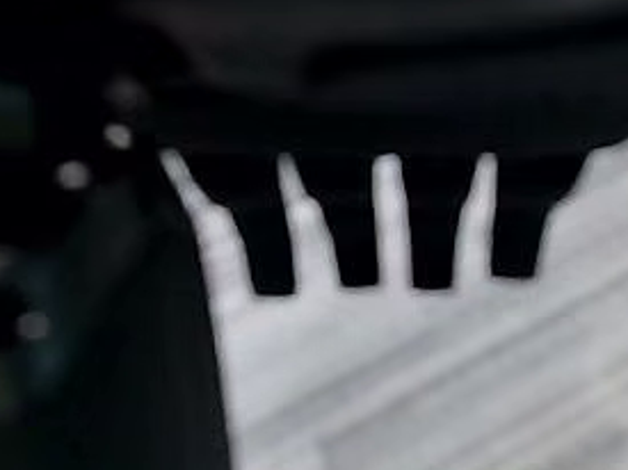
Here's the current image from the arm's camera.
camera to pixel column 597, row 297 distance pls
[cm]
64.6 centimeters
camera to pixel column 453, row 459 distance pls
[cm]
60.4 centimeters
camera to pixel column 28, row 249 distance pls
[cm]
7.2 centimeters
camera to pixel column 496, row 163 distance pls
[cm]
10.2 centimeters
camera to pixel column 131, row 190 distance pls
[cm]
7.9 centimeters
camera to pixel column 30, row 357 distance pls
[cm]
7.3 centimeters
